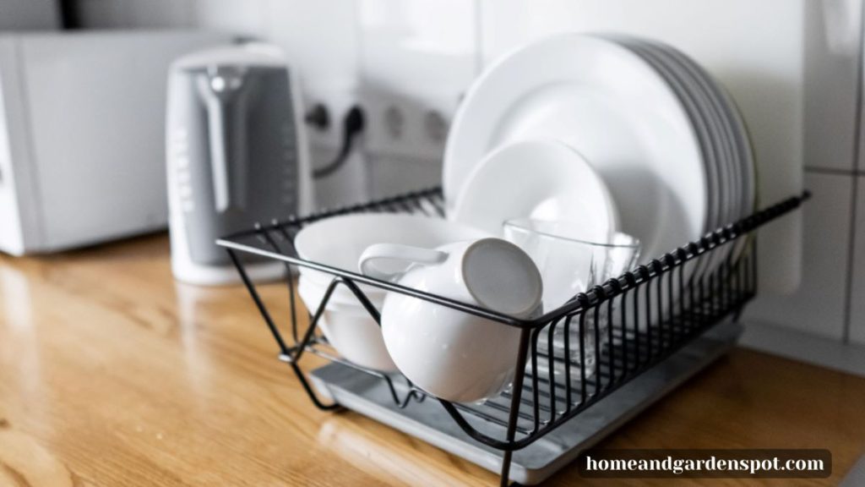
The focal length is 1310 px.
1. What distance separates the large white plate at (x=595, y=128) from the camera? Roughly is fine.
1.21m
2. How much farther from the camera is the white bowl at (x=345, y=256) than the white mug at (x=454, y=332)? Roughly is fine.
0.16m
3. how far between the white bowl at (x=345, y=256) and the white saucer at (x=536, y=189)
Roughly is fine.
0.21m
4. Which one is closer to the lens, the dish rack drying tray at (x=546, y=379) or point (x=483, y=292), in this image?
point (x=483, y=292)
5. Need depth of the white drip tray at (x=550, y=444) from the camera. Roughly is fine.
1.02m
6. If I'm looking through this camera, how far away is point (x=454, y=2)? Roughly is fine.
1.49m
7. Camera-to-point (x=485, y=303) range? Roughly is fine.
0.92m
